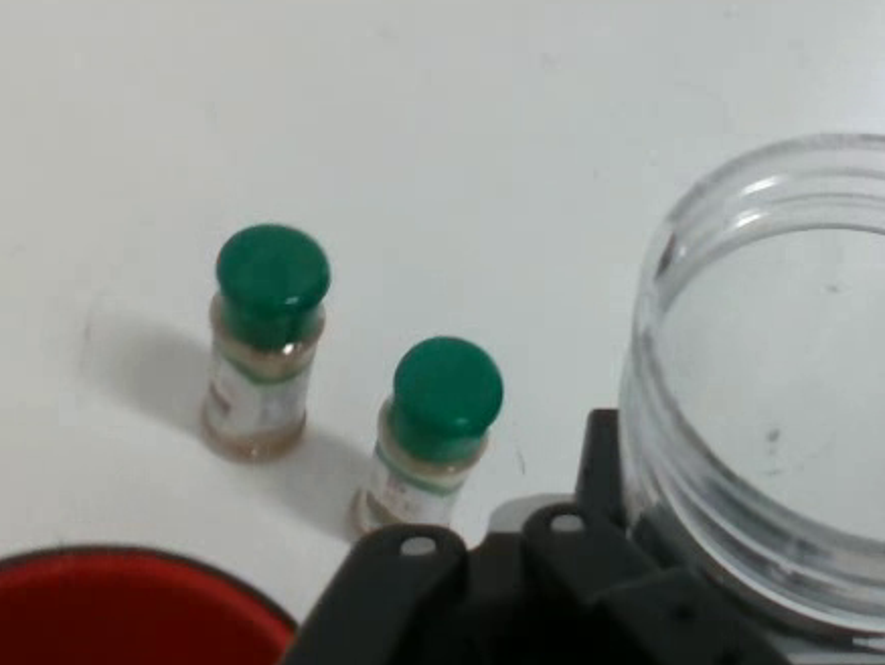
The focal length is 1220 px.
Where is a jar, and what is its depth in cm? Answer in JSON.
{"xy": [274, 272], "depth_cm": 40.3}
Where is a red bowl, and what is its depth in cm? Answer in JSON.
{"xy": [156, 627], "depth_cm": 38.5}
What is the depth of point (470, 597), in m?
0.139
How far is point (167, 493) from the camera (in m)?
0.456
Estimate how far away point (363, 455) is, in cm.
48.8
